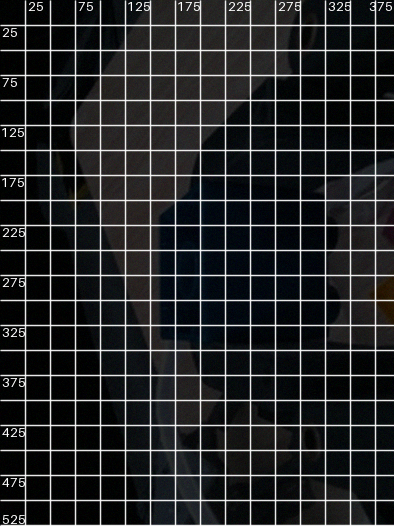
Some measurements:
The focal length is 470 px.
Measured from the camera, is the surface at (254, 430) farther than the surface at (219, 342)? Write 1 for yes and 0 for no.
1
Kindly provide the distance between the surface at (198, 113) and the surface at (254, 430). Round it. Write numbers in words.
thirty-one centimetres
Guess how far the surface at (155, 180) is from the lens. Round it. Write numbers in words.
fifty-two centimetres
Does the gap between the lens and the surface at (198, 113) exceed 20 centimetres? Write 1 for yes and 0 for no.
1
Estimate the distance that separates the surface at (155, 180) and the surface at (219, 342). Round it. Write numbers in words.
forty-five centimetres
